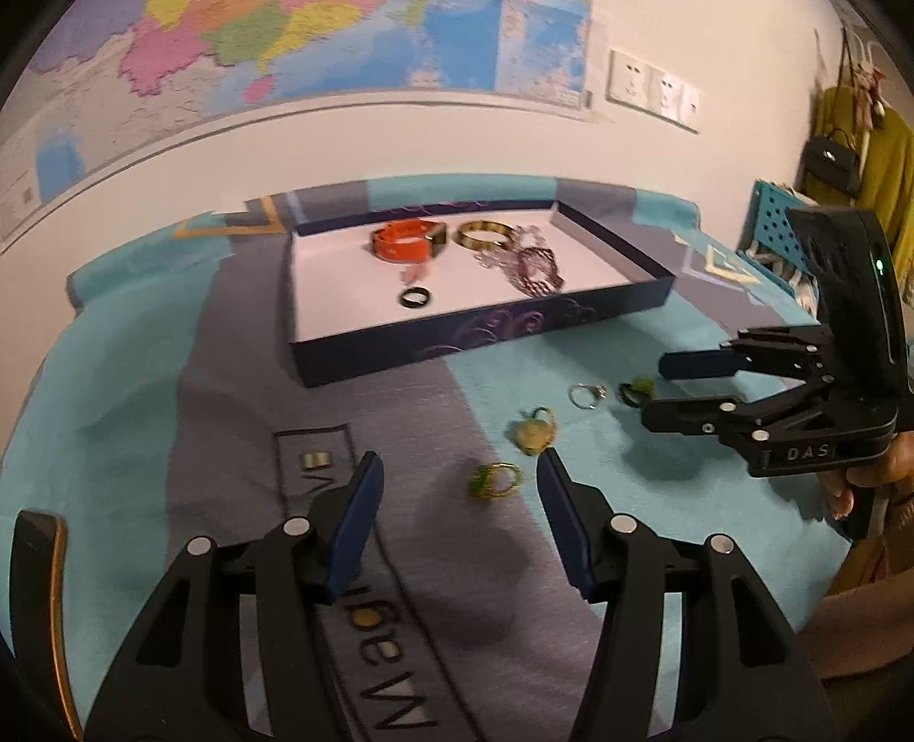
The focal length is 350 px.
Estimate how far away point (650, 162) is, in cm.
46.1
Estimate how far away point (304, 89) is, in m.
0.259
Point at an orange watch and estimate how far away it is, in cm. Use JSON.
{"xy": [388, 243], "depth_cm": 27.4}
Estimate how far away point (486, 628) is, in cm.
10.2
